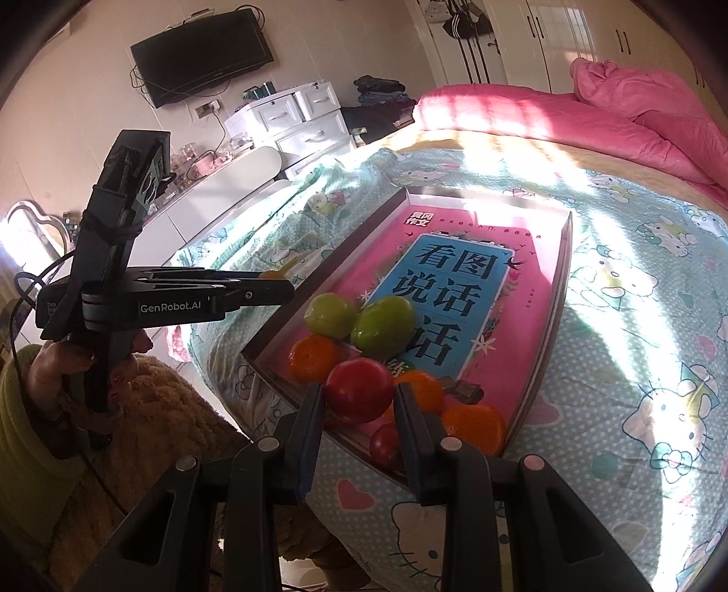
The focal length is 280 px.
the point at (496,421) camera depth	130 mm
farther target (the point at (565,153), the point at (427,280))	The point at (565,153)
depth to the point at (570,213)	220 mm
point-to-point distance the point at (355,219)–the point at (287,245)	110 mm
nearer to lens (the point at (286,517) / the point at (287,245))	The point at (286,517)
